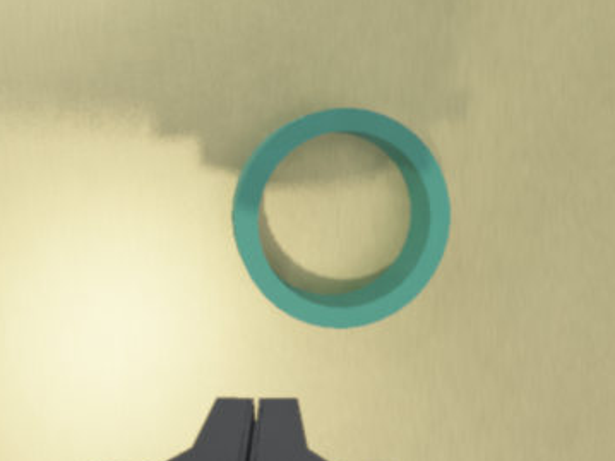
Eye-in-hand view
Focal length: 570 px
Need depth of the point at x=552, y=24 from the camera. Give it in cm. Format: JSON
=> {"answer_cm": 27.7}
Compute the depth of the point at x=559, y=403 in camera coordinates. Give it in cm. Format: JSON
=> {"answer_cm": 30.5}
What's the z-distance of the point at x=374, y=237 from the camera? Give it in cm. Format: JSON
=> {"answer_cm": 27.3}
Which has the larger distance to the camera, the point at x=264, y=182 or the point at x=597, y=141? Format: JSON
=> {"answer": "point at x=597, y=141"}
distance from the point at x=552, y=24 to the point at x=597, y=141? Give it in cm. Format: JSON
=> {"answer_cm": 6.2}
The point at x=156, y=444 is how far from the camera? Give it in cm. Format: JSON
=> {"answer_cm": 26.6}
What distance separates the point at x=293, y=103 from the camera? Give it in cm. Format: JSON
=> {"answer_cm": 25.8}
